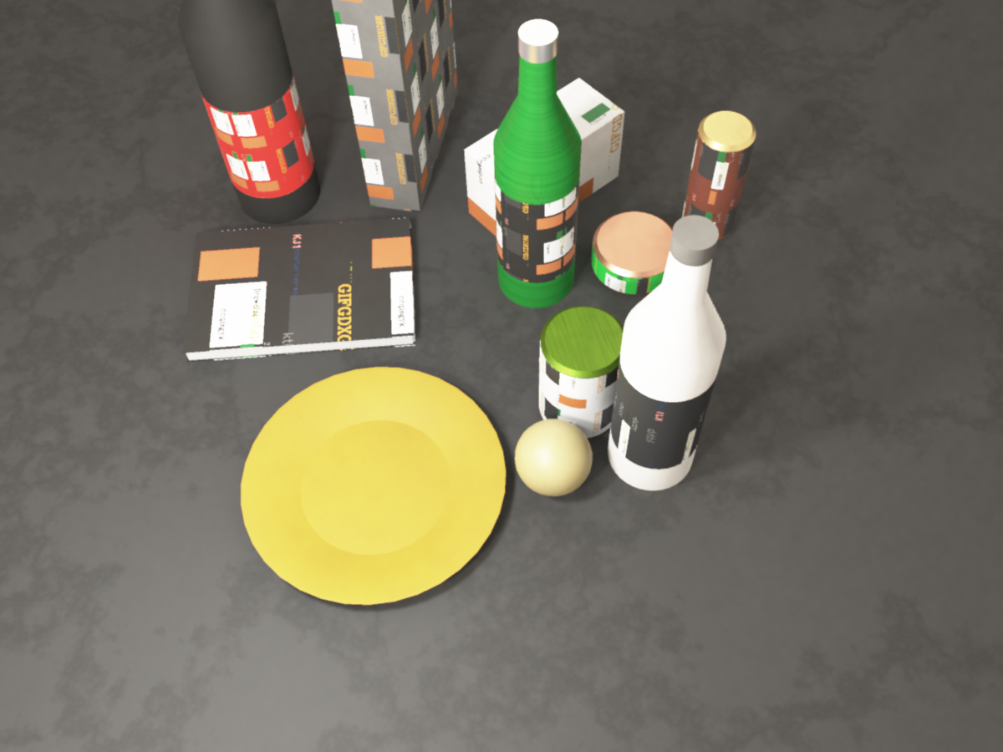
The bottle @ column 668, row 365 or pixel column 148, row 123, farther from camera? Pixel column 148, row 123, I'd say.
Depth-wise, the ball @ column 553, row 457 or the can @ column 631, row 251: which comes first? Pretty sure it's the ball.
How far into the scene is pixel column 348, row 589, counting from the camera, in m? 0.848 m or so.
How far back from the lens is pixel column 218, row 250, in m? The camera is 1.046 m from pixel column 218, row 250.
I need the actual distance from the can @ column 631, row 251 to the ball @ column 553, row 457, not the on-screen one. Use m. About 0.257 m apart.
